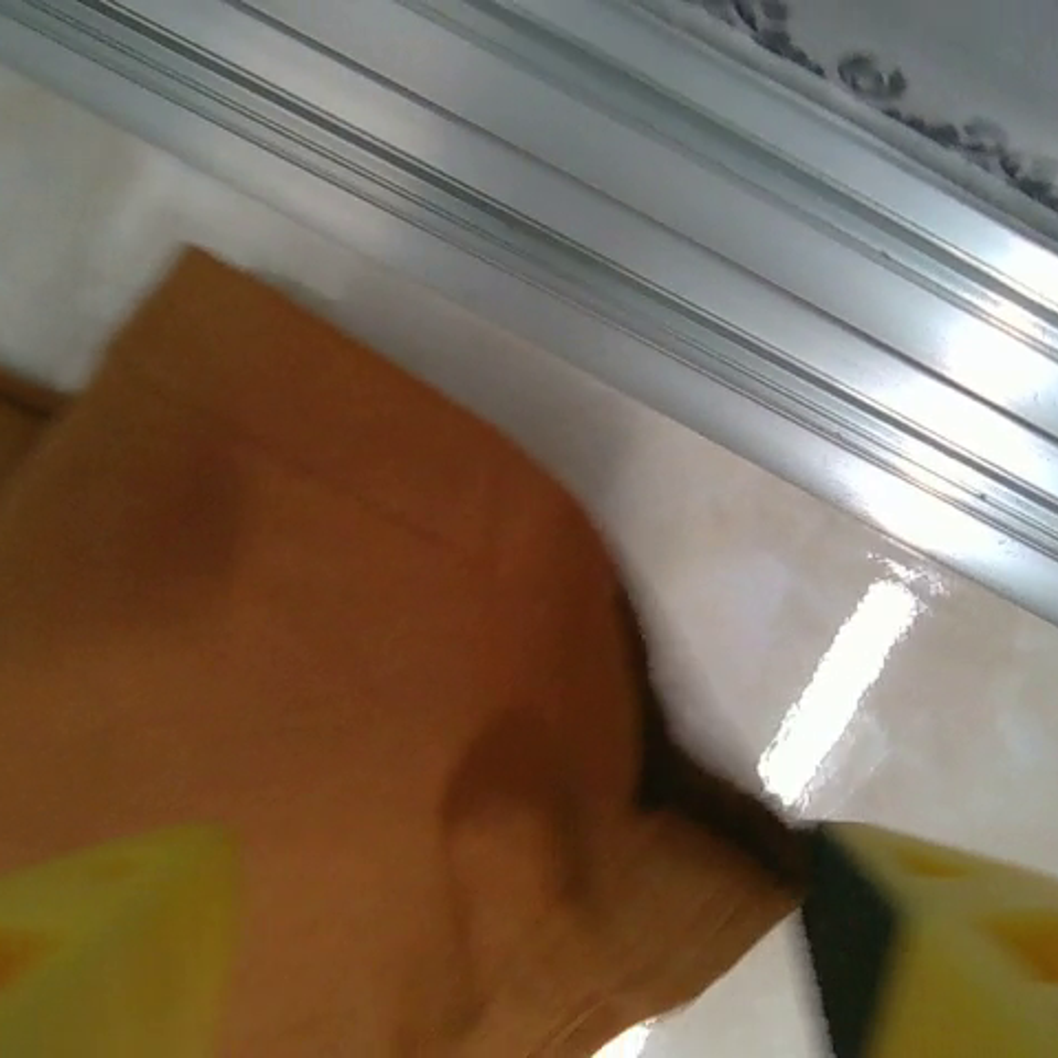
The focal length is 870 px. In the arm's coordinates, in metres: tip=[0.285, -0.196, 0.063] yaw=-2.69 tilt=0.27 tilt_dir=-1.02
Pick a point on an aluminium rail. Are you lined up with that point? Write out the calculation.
Aluminium rail: at (691, 265)
Spot straight below the gripper: (525, 707)
Offset right in the image ≈ 0.029 m
Offset up in the image ≈ 0.071 m
Image right, in the arm's axes = (cos(yaw), sin(yaw)) = (cos(-2.69), sin(-2.69)) = (-0.900, -0.436)
Image up, in the arm's axes = (-sin(yaw), cos(yaw)) = (0.436, -0.900)
Move = offset right * image right + offset up * image up = 0.029 * (-0.900, -0.436) + 0.071 * (0.436, -0.900) = (0.005, -0.077) m
Target = tip + move = (0.285, -0.196) + (0.005, -0.077) = (0.290, -0.273) m
Distance to move = sqrt(0.005^2 + (-0.077)^2) = 0.077 m
Lined up (within 0.02 m)? 0.077 >= 0.02, so no
